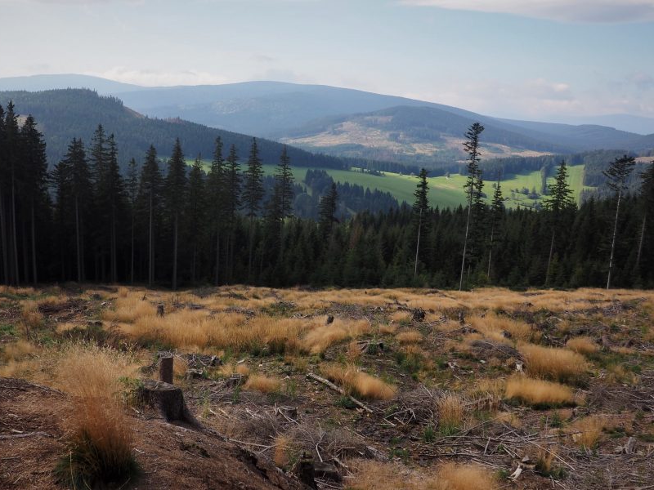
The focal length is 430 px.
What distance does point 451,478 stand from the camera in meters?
5.90

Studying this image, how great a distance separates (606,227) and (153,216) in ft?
214

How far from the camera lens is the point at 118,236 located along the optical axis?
4609cm

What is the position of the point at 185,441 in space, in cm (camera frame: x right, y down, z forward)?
(-158, 220, 467)

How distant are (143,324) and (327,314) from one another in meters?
7.61

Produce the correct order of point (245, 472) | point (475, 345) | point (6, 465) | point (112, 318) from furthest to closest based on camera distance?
point (112, 318)
point (475, 345)
point (245, 472)
point (6, 465)

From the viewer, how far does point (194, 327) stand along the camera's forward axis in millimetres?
13622

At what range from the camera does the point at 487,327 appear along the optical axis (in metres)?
16.2

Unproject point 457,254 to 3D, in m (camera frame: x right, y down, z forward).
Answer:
(20.01, 1.47, 67.38)

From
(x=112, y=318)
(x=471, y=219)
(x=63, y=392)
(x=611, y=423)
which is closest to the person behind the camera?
(x=63, y=392)

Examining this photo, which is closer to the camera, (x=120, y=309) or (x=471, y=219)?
(x=120, y=309)

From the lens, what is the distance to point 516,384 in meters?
10.1

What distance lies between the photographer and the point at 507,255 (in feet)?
233

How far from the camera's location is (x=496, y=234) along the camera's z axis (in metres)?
62.1

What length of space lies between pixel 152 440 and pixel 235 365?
6548mm

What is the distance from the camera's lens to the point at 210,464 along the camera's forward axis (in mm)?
4321

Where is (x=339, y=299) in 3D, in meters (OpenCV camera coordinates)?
(0.71, 3.25, 25.54)

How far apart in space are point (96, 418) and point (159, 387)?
220 cm

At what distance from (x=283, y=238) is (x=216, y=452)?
204 ft

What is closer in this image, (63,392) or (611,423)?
(63,392)

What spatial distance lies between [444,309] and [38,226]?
1679 inches

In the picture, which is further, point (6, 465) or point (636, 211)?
point (636, 211)

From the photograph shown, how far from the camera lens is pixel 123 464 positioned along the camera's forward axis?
3569 mm
